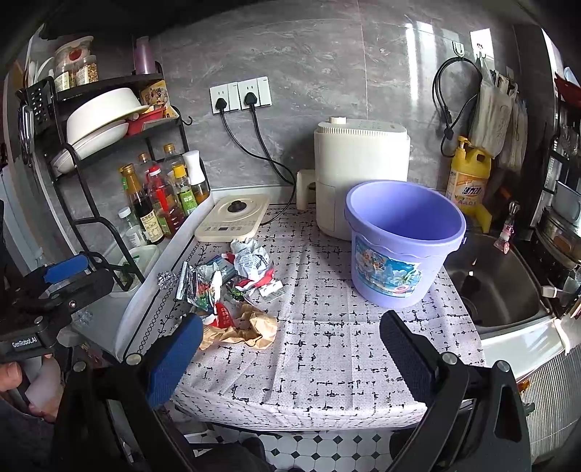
[INFO] the patterned tablecloth at pixel (327, 348) z distance from camera: 0.311 m
[INFO] pixel (288, 273) range from camera: 0.444 m
[INFO] the white air fryer at pixel (360, 174) z-depth: 0.390 m
[INFO] est. distance the patterned tablecloth at pixel (327, 348) to pixel (122, 348): 0.384 m
[INFO] pixel (122, 135)-pixel (356, 399) closer to camera: pixel (356, 399)
[INFO] depth gap pixel (337, 234) vs pixel (393, 188): 0.123 m
[INFO] farther one between pixel (291, 66) and pixel (122, 348): pixel (291, 66)
